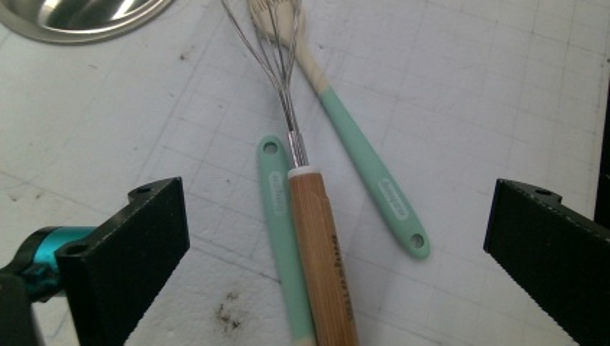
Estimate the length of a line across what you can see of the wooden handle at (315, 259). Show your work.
Physical span ~ 1.8 cm
Edge pixels: (302, 262), (340, 254)
Apparent span = sqrt((340 - 302)**2 + (262 - 254)**2) = 39 px
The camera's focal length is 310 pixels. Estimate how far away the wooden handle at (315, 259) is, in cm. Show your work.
Distance from the camera = focal length * physical span / apparent span = 310 * 1.8 / 39 = 14.3 cm
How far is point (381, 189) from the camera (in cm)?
17.0
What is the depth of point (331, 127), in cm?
18.6
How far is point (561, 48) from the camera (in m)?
0.203
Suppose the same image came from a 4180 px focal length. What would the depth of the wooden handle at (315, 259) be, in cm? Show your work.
Distance from the camera = focal length * physical span / apparent span = 4180 * 1.8 / 39 = 192.9 cm
